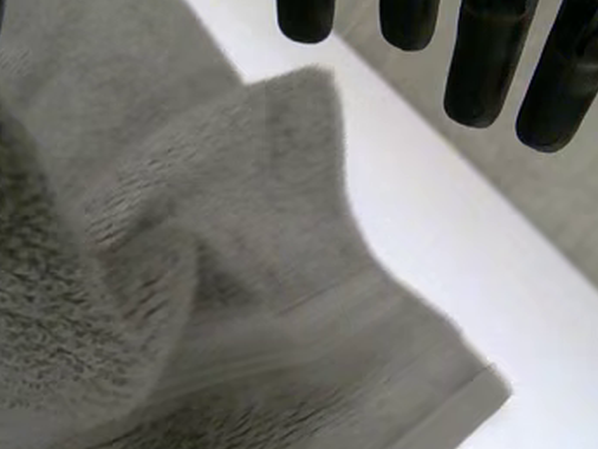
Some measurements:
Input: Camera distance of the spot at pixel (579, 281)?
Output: 62.0cm
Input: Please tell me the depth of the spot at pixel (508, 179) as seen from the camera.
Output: 65.4cm
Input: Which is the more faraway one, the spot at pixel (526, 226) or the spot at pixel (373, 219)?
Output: the spot at pixel (526, 226)
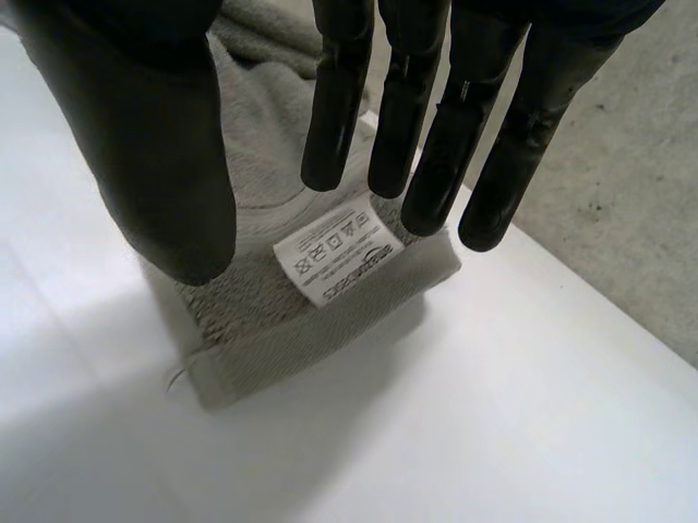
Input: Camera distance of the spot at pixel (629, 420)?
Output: 32.2cm
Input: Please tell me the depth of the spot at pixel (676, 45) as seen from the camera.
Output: 45.5cm
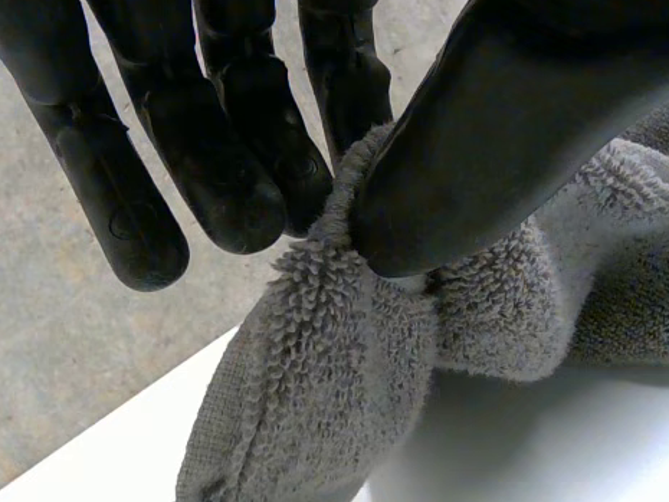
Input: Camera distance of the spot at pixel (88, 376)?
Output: 58.0cm
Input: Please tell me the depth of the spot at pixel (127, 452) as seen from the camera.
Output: 47.3cm
